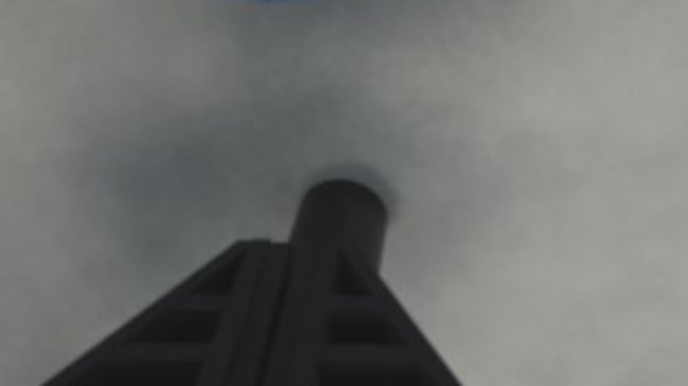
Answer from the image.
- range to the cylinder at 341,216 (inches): 8.2
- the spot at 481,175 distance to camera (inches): 8.5
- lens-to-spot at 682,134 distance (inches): 7.8
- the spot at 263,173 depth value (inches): 8.9
